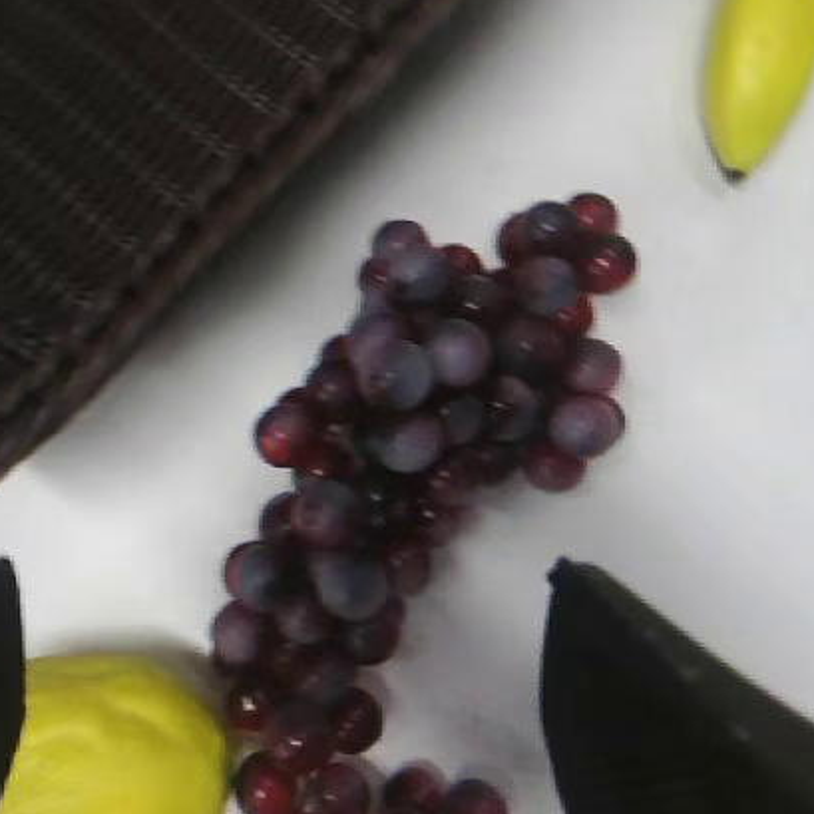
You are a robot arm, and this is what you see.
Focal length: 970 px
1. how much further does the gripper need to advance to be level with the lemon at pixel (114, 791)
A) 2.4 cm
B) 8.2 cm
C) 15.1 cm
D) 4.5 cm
B)
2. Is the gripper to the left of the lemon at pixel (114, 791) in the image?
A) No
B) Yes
A)
